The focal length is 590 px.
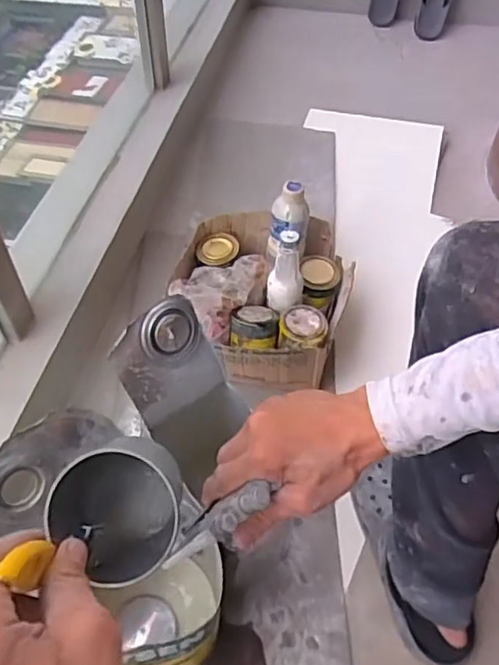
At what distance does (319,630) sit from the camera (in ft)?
2.393

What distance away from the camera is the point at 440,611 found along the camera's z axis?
644mm

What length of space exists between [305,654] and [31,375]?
50.5cm

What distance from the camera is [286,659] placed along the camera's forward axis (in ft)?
2.330

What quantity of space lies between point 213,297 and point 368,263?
0.690 metres

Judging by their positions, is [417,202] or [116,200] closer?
[116,200]

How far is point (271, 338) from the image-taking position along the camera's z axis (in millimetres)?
874

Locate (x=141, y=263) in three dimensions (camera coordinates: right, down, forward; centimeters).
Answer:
(-20.2, -12.9, 108.9)

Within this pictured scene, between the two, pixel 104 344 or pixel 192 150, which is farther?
pixel 192 150

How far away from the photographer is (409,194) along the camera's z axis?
138.9 cm

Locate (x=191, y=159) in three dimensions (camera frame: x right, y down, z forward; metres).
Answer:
(-0.117, -0.350, 1.168)

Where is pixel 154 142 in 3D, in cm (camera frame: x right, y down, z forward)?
(-19.3, -38.6, 116.4)

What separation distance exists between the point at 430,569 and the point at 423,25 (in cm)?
151.9

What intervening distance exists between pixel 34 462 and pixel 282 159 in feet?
2.983

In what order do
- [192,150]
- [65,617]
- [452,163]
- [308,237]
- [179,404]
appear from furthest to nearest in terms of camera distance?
1. [452,163]
2. [192,150]
3. [308,237]
4. [179,404]
5. [65,617]

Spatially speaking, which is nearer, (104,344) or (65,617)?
(65,617)

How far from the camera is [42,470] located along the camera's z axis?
1.749ft

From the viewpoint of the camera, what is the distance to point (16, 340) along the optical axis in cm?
82.4

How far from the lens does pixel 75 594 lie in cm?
25.7

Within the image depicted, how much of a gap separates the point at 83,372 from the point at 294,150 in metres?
0.655

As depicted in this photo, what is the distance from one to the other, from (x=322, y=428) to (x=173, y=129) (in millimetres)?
921

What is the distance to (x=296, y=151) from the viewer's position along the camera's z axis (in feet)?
4.138

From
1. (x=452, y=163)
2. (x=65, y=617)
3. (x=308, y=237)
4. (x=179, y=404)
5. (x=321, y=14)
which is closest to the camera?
(x=65, y=617)
